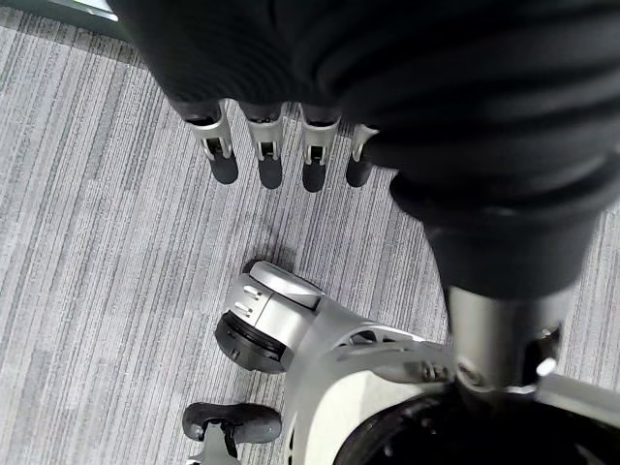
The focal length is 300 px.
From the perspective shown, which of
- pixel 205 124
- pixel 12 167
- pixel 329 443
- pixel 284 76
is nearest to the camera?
pixel 284 76

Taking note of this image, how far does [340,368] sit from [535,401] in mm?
94

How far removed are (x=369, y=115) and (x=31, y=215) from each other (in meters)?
0.711

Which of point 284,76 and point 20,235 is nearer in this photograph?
point 284,76

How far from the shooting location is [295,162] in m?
0.632

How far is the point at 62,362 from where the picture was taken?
0.546 m

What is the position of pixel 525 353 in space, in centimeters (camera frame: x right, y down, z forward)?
(5.9, 2.9, 8.4)

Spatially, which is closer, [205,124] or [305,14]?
[305,14]

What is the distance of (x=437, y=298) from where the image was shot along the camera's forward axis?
68.6 centimetres

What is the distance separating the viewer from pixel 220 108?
0.360 ft

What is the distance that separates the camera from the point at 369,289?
0.656 meters

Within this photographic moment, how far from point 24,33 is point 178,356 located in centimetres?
66.7

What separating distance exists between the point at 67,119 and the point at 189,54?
67.6 cm

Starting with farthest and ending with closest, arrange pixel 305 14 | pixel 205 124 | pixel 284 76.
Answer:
pixel 205 124 → pixel 284 76 → pixel 305 14

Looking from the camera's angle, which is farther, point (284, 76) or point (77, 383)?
point (77, 383)

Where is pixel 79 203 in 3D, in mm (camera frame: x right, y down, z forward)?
(-437, -84, 557)

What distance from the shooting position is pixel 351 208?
2.140 feet

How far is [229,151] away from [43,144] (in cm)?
61.6

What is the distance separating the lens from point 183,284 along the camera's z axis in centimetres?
58.7

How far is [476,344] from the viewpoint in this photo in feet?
0.290

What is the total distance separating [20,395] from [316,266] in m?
0.587

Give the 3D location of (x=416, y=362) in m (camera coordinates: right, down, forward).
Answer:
(0.052, 0.059, 0.156)

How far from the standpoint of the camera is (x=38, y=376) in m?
0.539
